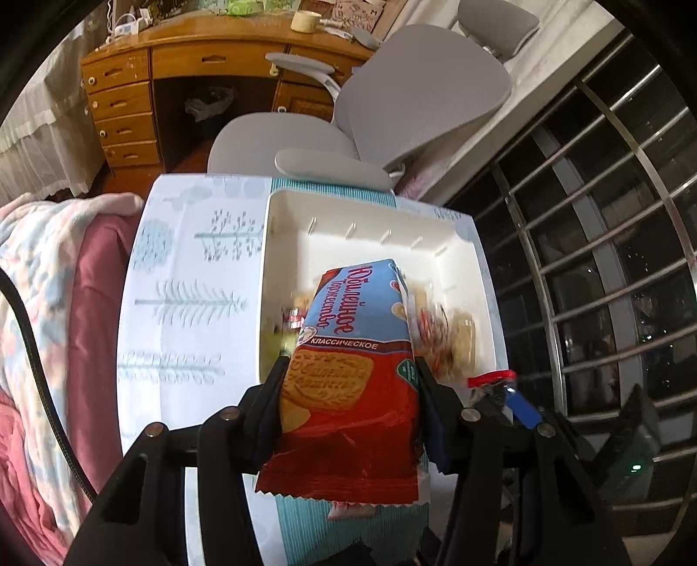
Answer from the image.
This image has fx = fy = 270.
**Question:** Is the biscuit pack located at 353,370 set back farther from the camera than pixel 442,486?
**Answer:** No.

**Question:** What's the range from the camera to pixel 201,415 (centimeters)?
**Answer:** 26.9 cm.

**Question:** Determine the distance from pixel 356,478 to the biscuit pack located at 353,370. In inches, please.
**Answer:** 1.6 in.

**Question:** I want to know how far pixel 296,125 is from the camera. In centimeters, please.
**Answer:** 74.2 cm.

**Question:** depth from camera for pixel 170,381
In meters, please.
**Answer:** 0.268 m.

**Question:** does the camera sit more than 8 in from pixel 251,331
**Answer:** Yes.

